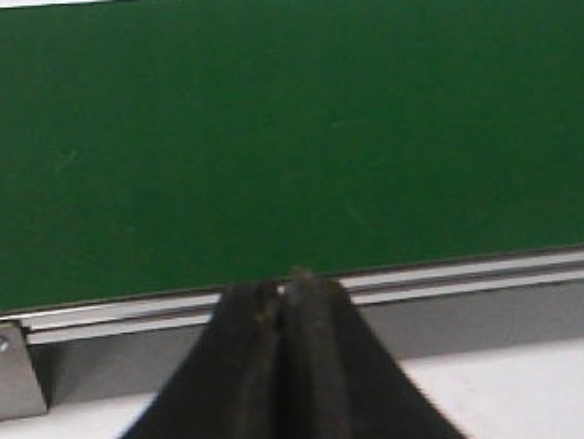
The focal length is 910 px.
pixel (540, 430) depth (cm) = 36.4
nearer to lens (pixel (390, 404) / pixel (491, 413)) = pixel (390, 404)
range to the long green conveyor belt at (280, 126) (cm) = 35.6
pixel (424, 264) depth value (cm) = 32.3
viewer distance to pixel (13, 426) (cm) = 35.4
